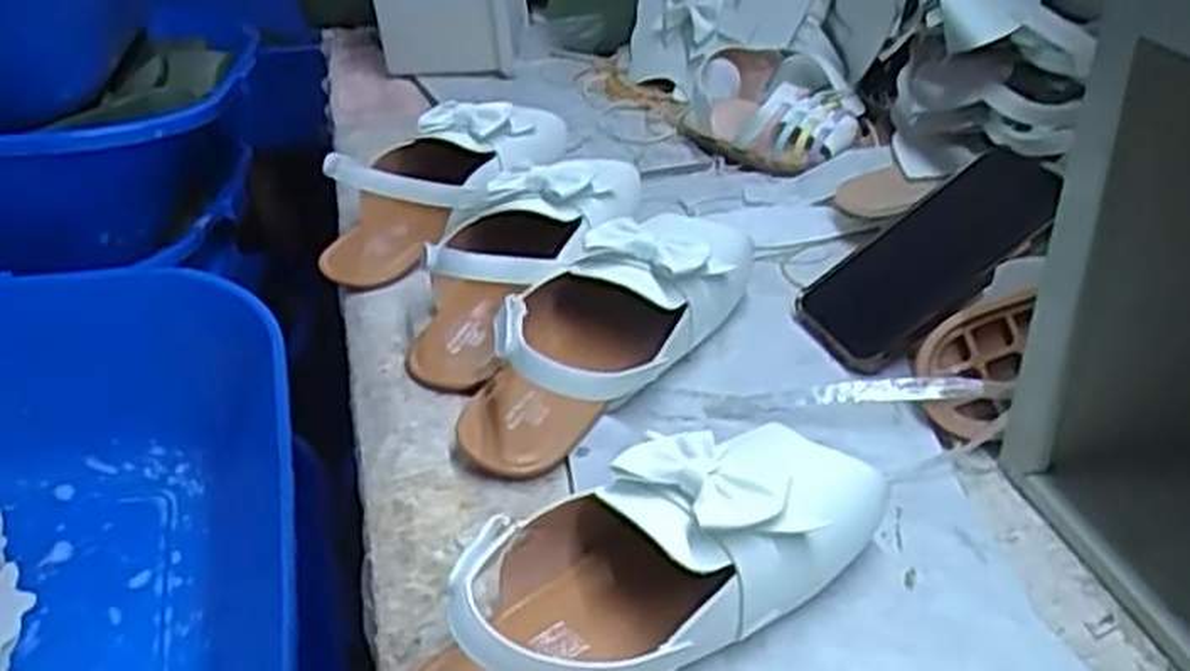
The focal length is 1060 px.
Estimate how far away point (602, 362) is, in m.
0.528
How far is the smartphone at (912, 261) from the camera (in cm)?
58.6
